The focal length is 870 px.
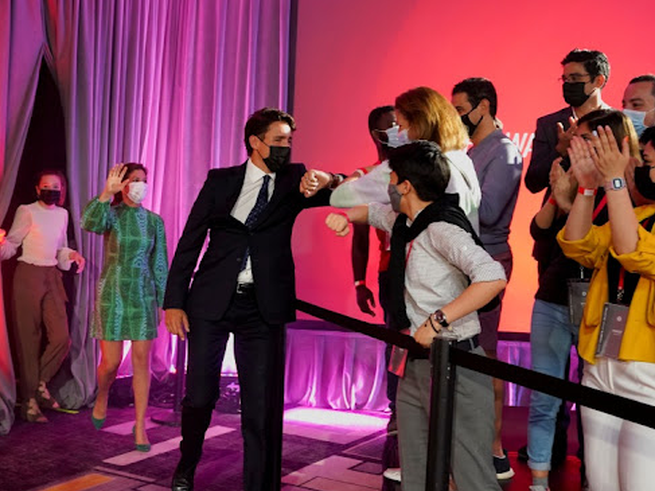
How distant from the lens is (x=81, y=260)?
5.66 metres

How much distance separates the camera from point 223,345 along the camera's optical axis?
145 inches

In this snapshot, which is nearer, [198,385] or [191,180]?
[198,385]

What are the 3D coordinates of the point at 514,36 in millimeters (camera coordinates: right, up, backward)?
(1285, 1438, -6045)

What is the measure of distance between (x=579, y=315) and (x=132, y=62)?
437cm

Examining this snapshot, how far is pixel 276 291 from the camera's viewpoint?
3.56 meters

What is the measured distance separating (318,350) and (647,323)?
13.6 feet

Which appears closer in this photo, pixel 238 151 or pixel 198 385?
pixel 198 385

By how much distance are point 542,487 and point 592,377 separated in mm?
862

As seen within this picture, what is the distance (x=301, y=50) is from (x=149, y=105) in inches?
49.4

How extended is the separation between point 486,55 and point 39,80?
3.26m

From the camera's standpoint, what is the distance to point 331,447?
17.2 feet

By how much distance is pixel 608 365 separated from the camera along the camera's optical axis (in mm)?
2493

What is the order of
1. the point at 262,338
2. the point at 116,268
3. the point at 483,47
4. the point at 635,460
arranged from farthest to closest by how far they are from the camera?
the point at 483,47, the point at 116,268, the point at 262,338, the point at 635,460

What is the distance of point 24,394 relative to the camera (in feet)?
17.9

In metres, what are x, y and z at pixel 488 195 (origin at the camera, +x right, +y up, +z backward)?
(0.67, 0.21, -3.66)

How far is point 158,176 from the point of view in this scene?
6.68m

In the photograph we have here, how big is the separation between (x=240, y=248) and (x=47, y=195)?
2.58 metres

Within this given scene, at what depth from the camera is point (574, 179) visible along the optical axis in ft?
10.1

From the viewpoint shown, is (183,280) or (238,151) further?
(238,151)

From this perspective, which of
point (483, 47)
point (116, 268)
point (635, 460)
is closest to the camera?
point (635, 460)

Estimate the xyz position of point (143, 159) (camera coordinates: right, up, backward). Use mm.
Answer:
(-1416, 661, -6590)

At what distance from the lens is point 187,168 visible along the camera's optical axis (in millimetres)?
6545
